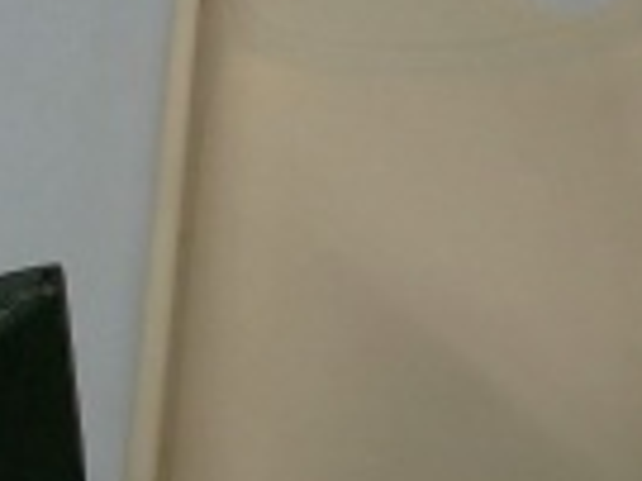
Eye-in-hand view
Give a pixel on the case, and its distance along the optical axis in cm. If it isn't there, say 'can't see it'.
(463, 392), 13.4 centimetres

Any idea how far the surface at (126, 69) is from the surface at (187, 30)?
My estimate is 1.2 centimetres.

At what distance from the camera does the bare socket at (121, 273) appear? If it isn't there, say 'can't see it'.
can't see it

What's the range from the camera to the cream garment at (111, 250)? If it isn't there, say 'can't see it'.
can't see it

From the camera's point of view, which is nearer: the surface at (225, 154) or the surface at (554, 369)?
The surface at (554, 369) is in front.

